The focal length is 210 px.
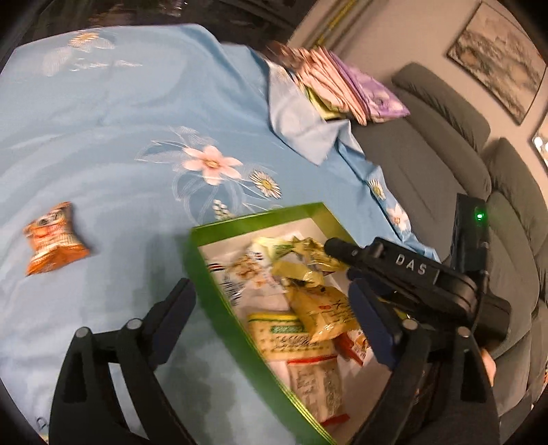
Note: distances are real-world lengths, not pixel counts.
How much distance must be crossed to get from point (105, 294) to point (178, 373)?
4.29 inches

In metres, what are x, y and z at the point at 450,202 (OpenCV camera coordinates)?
(0.665, -0.081, 0.587)

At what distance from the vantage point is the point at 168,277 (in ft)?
0.676

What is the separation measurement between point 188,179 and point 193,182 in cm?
1.1

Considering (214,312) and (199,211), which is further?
(199,211)

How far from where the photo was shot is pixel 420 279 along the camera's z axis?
0.107 metres

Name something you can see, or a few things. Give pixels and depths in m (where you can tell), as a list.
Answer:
- orange snack packet [53, 239]
- green box [219, 274]
- grey sofa [462, 164]
- blue flowered cloth [120, 154]: 0.262 m

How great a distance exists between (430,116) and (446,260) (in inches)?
24.68

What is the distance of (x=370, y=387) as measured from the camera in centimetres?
21.0

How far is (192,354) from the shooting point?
166 millimetres

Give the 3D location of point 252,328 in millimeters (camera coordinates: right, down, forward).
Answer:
(-23, 108, 200)

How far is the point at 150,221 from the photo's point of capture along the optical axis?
23.4 centimetres

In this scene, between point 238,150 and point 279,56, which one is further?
point 279,56

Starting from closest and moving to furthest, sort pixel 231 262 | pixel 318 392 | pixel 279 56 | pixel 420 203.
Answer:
1. pixel 318 392
2. pixel 231 262
3. pixel 279 56
4. pixel 420 203

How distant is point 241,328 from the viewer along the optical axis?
139 mm

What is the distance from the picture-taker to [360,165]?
634mm

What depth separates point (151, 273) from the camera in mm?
198

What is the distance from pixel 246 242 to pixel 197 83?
42.6 centimetres
